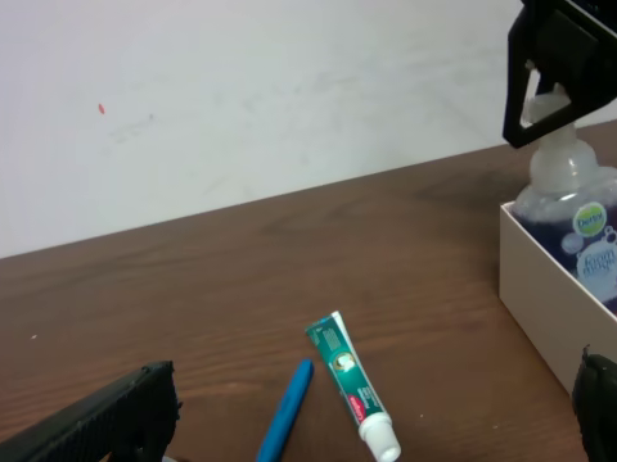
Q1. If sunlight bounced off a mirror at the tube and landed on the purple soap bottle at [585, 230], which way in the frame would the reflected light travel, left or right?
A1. right

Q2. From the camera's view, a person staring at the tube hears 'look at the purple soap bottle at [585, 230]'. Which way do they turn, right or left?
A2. right

